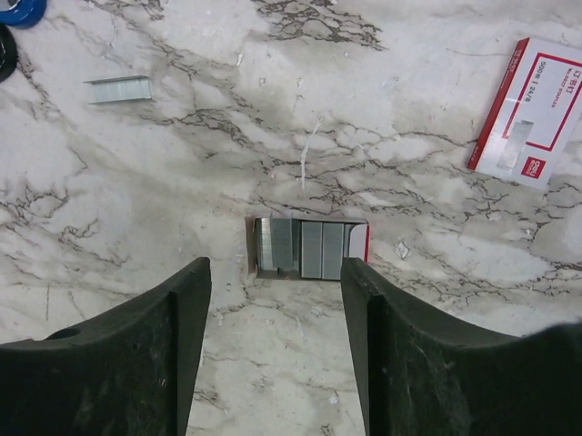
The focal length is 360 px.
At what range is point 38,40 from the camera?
20.8 cm

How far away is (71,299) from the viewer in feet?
0.845

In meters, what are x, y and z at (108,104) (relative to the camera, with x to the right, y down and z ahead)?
(-0.111, -0.069, 0.214)

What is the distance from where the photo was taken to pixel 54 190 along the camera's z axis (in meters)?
0.234

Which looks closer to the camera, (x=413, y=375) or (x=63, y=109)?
(x=413, y=375)

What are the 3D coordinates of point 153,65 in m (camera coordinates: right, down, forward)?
(-0.081, -0.089, 0.205)

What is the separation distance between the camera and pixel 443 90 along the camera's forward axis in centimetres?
19.2

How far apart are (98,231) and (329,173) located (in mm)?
159

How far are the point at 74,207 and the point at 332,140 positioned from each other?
0.575 feet

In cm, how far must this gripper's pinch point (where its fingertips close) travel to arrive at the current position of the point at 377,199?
9.0

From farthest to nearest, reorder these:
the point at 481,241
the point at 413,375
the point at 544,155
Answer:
the point at 481,241 → the point at 544,155 → the point at 413,375

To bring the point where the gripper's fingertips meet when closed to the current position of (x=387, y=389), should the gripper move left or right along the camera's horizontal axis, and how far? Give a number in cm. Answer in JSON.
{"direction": "right", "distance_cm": 3.0}

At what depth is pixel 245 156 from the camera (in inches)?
8.43

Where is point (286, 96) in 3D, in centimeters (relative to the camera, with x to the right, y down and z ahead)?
(-0.3, -6.9, 20.2)

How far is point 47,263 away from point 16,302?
4.6cm

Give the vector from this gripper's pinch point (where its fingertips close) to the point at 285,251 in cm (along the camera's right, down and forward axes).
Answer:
(0.3, 0.1, 7.1)

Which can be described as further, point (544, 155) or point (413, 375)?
point (544, 155)

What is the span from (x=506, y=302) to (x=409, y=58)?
0.158 meters

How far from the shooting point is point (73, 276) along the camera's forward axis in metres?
0.252

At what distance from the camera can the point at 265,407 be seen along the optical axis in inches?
10.43

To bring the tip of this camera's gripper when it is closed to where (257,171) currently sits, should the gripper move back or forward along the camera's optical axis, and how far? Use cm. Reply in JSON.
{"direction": "forward", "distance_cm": 6.7}

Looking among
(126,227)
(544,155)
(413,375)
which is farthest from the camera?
(126,227)

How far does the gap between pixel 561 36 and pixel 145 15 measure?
0.220 meters

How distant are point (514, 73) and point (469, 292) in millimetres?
127

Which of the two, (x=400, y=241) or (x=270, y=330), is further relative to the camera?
(x=270, y=330)

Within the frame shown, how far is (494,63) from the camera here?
0.186m

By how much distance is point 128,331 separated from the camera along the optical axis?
0.075 m
